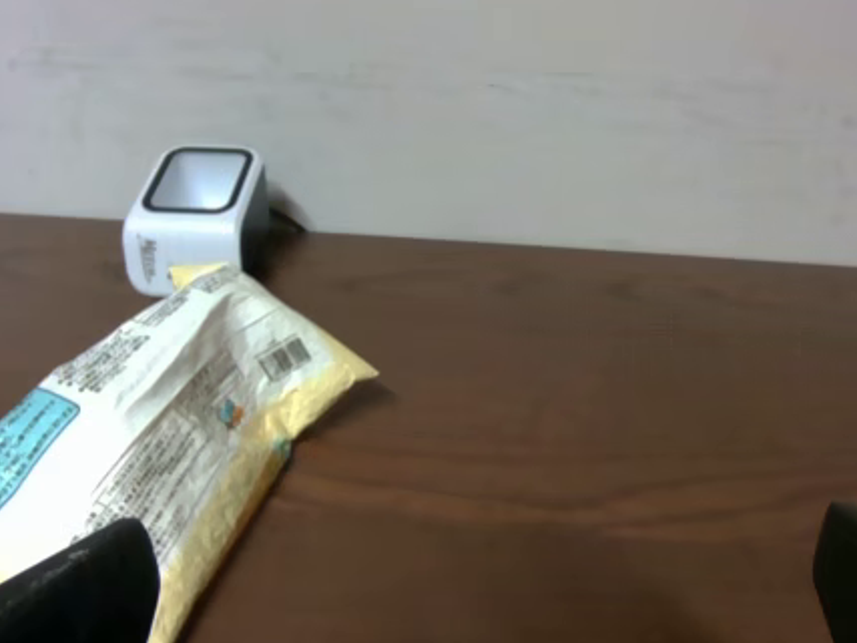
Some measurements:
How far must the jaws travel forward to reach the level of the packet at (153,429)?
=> 161 mm
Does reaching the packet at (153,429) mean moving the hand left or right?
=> left
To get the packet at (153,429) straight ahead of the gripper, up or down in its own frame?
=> down
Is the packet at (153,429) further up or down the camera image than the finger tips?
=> up
